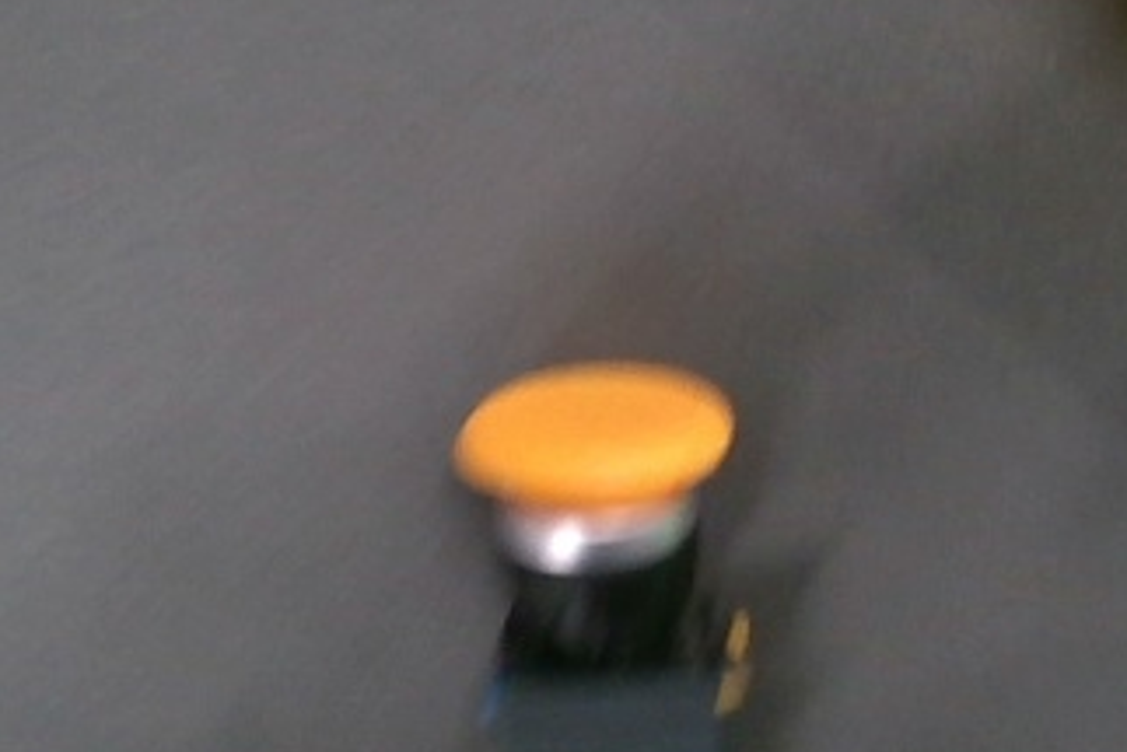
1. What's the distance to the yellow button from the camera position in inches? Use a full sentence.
The image puts the yellow button at a depth of 7.4 inches.
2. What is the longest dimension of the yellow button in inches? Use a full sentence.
Tip to tip, the yellow button measures about 1.5 inches.
